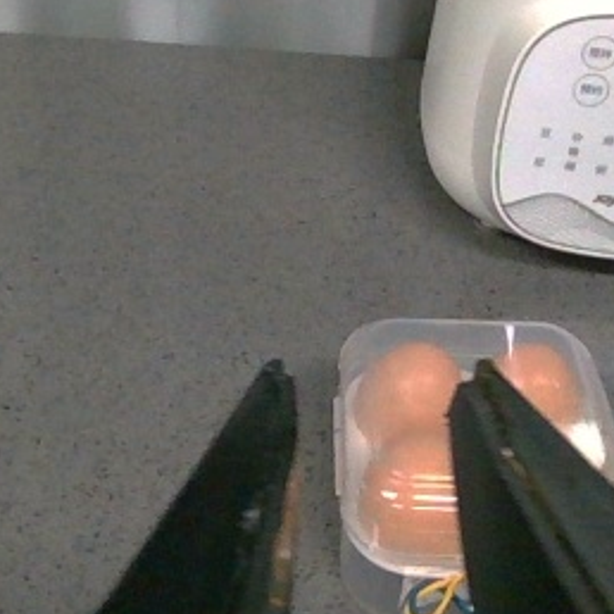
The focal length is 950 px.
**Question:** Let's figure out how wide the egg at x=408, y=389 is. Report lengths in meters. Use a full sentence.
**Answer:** The width of the egg at x=408, y=389 is 0.030 m.

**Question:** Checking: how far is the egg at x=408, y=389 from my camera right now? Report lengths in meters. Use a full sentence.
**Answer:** The egg at x=408, y=389 has a depth from the camera of 0.348 m.

